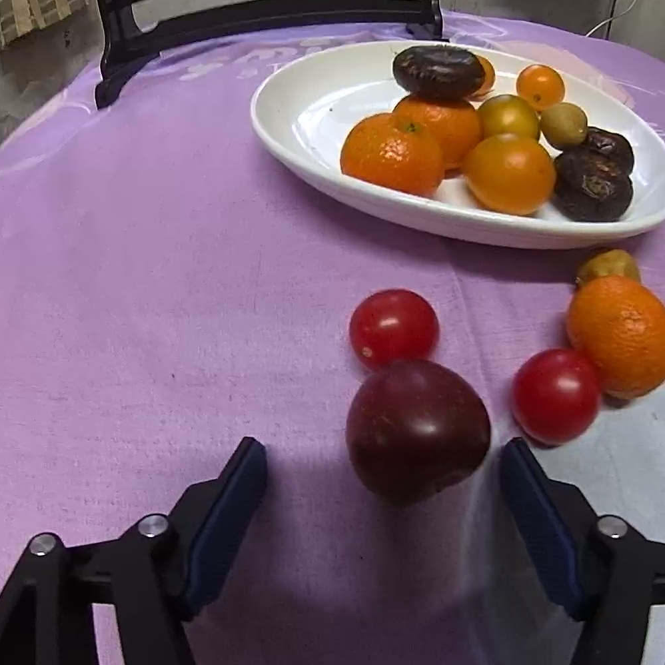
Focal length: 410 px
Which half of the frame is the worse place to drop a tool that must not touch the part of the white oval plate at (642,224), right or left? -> Right.
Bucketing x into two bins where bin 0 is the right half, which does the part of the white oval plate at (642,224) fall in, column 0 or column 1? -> Column 0.
